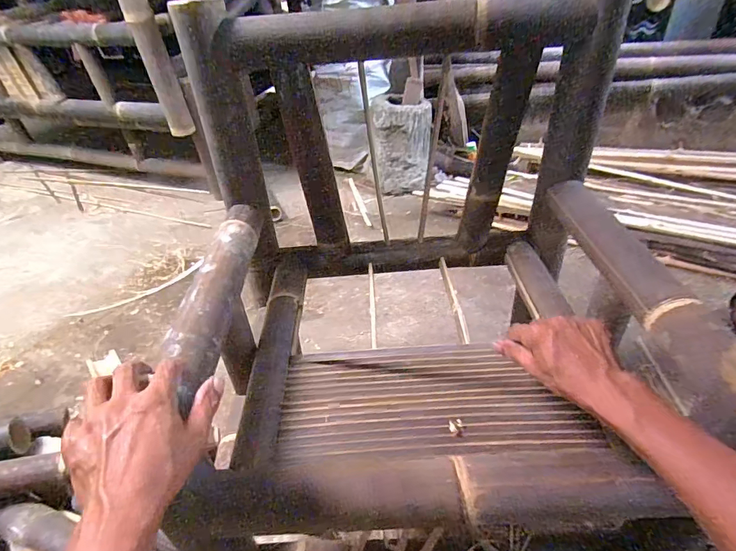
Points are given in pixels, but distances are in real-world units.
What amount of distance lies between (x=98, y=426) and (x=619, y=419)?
0.447 m

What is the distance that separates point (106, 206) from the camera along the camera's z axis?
1818 mm

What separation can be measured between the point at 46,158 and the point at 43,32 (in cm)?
100.1

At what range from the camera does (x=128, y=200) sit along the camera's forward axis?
72.55 inches

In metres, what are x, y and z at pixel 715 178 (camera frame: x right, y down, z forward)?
(1.157, -0.323, 1.413)

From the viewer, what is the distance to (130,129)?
1.724 metres

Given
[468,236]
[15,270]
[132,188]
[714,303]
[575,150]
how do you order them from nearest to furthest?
[575,150], [468,236], [714,303], [15,270], [132,188]

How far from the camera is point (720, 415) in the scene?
387 mm

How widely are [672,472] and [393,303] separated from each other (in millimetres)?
878

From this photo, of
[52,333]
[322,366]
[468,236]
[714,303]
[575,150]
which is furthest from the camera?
[52,333]

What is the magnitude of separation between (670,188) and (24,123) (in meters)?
2.864

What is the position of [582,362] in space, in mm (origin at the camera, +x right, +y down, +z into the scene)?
(217, 88, 428)

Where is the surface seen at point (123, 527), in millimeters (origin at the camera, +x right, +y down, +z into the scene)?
(-166, 171, 288)

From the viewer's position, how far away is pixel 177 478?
333mm

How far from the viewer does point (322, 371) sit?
616mm

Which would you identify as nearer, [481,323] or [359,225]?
[481,323]

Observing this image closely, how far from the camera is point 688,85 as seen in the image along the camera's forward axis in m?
1.502

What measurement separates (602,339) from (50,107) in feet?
7.214

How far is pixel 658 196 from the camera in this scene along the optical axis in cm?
151.3

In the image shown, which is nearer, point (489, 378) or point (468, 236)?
point (489, 378)

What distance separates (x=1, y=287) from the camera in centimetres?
138.6

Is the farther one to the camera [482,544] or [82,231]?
[82,231]

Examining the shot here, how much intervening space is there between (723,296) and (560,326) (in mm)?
951
